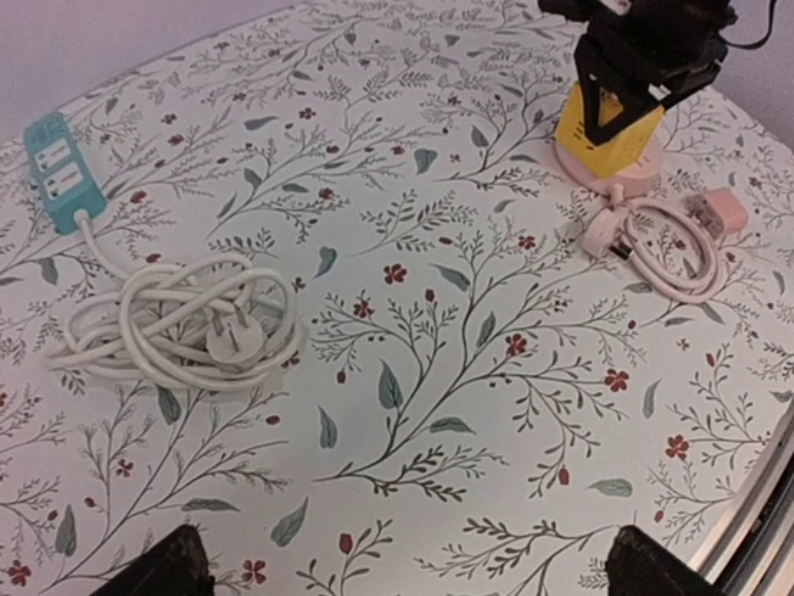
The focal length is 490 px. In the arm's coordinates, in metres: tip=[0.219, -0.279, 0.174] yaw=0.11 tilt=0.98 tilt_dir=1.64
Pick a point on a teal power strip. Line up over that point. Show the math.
Teal power strip: pixel (68, 187)
Where the gripper would land: (384, 572)
Error right in the picture ~ -0.274 m
Error up in the picture ~ 0.255 m
Picture right, in the arm's axes = (cos(yaw), sin(yaw)) = (cos(0.11), sin(0.11)) = (0.994, 0.110)
Picture up, in the arm's axes = (-sin(yaw), cos(yaw)) = (-0.110, 0.994)
Move = error right * picture right + error up * picture up = -0.274 * (0.994, 0.110) + 0.255 * (-0.110, 0.994) = (-0.300, 0.223) m
New position = tip + move = (0.219, -0.279) + (-0.300, 0.223) = (-0.081, -0.056) m
Distance to move = sqrt((-0.300)**2 + 0.223**2) = 0.374 m
Already lined up (within 0.02 m)? 0.374 >= 0.02, so no
